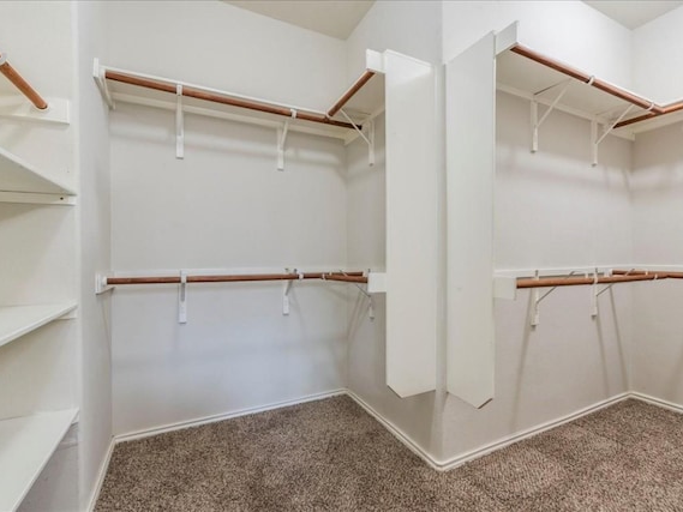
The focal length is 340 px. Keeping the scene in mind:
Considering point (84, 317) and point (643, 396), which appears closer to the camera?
point (84, 317)

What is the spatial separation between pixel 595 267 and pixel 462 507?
169 centimetres

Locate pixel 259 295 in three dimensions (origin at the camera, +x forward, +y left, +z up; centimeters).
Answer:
(229, 54, -27)

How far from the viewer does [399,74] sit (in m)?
1.54

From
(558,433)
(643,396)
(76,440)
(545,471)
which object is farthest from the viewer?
(643,396)

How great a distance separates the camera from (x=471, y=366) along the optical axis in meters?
1.49

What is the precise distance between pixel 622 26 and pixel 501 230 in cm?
194

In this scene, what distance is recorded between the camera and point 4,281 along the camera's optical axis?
1.24 m

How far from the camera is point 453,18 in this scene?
1.62m

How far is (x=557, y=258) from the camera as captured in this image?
203 centimetres

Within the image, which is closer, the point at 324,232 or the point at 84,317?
the point at 84,317

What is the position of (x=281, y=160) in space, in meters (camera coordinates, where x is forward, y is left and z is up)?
(2.30, 0.40, 0.64)

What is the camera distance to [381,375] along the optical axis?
212 centimetres

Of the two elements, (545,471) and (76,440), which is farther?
(545,471)

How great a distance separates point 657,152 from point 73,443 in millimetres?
3636

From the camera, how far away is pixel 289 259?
237 centimetres

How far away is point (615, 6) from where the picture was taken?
7.04 feet

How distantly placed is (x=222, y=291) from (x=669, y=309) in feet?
9.83

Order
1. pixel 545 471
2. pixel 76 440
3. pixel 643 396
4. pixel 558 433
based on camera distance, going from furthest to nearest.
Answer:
pixel 643 396, pixel 558 433, pixel 545 471, pixel 76 440

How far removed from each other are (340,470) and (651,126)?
2.96 meters

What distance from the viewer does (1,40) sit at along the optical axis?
1218 mm

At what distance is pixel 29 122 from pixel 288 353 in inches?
69.4

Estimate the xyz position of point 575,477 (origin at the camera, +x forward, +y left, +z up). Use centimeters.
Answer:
(154, -111, -105)
